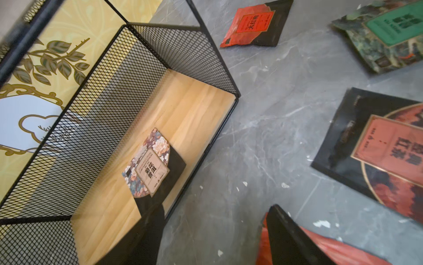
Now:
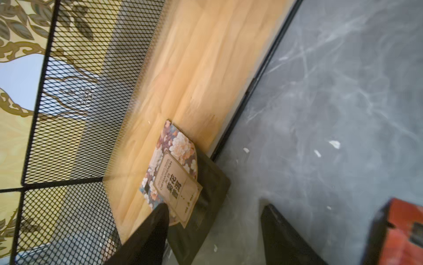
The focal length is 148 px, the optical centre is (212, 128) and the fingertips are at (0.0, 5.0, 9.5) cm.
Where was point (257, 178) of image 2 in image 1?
[206, 206]
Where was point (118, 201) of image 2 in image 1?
[86, 239]
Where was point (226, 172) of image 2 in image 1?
[187, 203]
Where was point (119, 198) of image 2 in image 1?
[88, 236]
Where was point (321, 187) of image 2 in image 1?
[239, 209]
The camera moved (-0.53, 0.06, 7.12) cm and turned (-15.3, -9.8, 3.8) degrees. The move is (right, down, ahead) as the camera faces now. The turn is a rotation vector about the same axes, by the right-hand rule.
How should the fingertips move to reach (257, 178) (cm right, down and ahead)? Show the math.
Same point in image 1: (206, 206)
Lens distortion: small
Without the rotation = (206, 206) rotated by (15.3, 9.8, -3.8) degrees = (234, 161)
Parallax in x = 234 − 257 = -23 px
Pixels from centre = 234 − 212 = 22 px
Depth = (focal length × move right − pixels from centre × move ahead) ÷ parallax = (148 × (-0.53) − 22 × 7.12) ÷ (-23) = (-78.44 − 156.64) ÷ (-23) = -235.08 ÷ (-23) = 10.2 cm
Right of the camera ≈ 3.1 cm
Down from the camera ≈ 3.2 cm
From the fingertips = (right, down, depth) − fingertips = (3.1, 3.2, 10.2) − (0.0, 5.0, 9.5) = (3.1, -1.8, 0.7) cm
If I closed now, would that point be between the fingertips? maybe
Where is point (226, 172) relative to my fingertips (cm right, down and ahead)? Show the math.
Same point in image 1: (187, 203)
Lens distortion: small, but non-square pixels can throw off triangulation
Depth ≈ 11.9 cm
Right of the camera ≈ 1.1 cm
Down from the camera ≈ 3.3 cm
From the fingertips = (right, down, depth) − fingertips = (1.1, 3.3, 11.9) − (0.0, 5.0, 9.5) = (1.1, -1.7, 2.4) cm
If I closed now, would that point be between the fingertips? no
